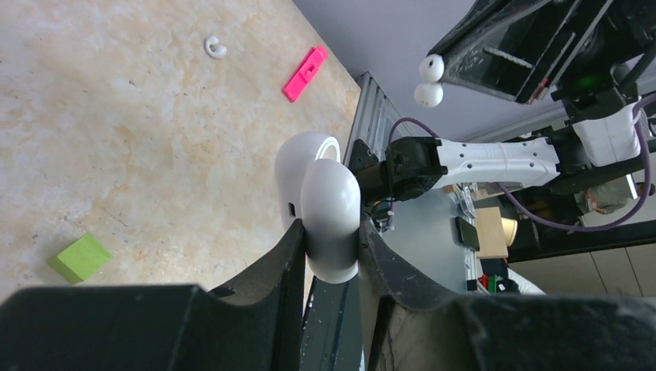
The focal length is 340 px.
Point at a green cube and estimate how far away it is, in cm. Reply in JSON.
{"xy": [76, 263], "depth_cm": 23.5}
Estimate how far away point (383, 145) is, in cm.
71.8
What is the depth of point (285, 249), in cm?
10.9
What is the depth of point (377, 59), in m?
0.731
